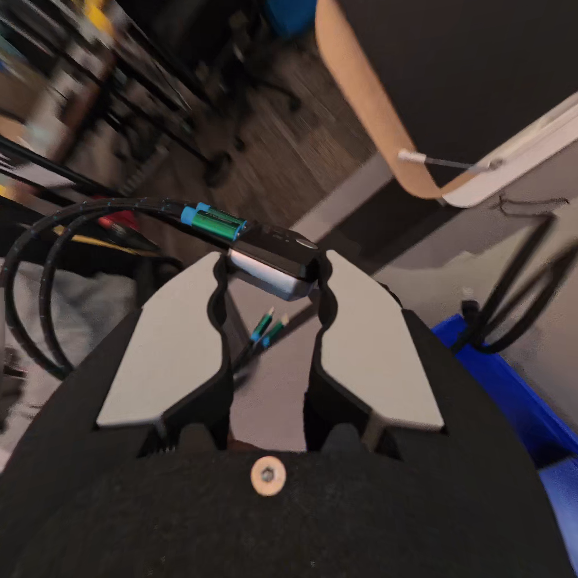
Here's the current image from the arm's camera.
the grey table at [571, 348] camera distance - 34.2 cm
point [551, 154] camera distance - 38.0 cm
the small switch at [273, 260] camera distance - 12.2 cm
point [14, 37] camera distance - 187.6 cm
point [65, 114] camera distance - 159.5 cm
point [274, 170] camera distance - 155.1 cm
